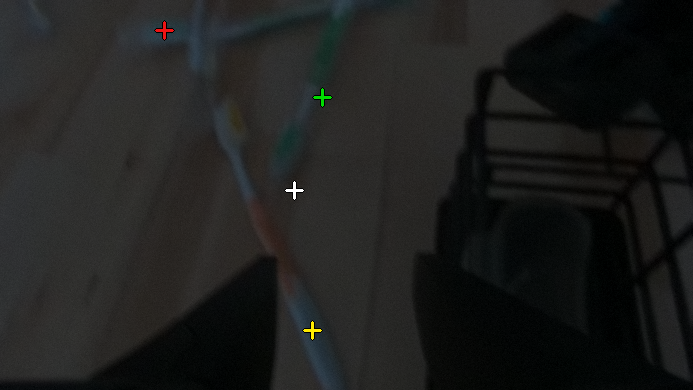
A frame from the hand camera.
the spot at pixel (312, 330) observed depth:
0.227 m
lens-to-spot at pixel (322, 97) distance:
0.306 m
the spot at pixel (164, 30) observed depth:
0.333 m
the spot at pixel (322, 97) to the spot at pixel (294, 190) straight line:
0.067 m
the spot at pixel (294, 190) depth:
0.272 m
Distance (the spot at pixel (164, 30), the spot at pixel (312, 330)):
0.229 m
